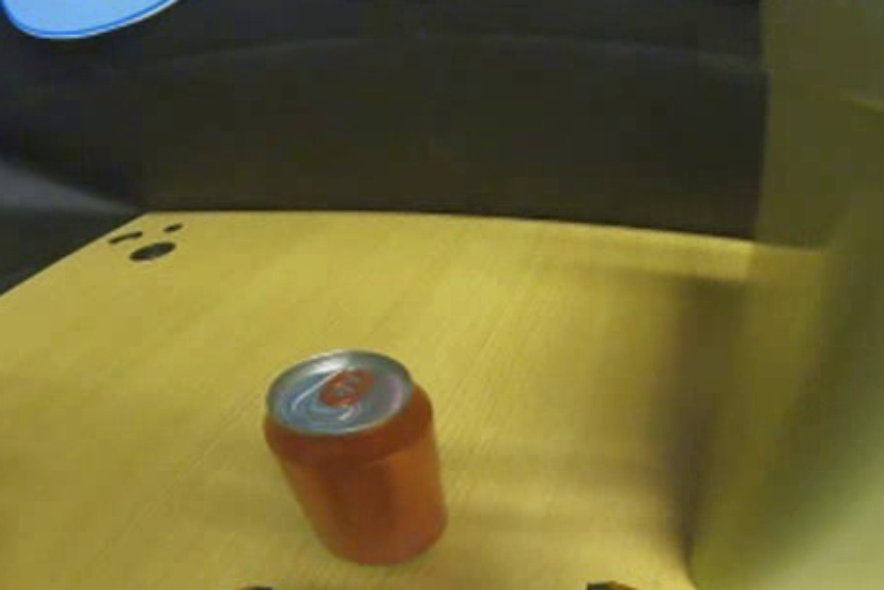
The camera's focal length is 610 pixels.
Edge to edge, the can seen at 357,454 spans 2.5 inches.
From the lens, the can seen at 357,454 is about 8.6 inches away.
